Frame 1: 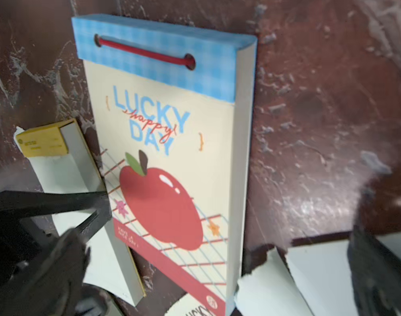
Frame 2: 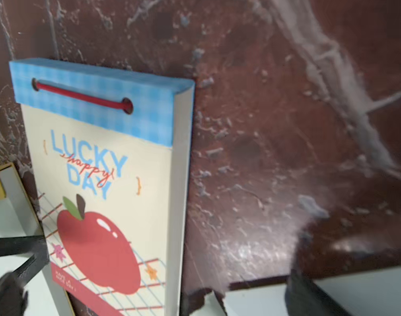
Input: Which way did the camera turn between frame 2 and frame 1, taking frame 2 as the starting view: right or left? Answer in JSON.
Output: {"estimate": "left"}
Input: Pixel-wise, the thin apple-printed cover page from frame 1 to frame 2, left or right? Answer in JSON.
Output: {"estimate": "left"}
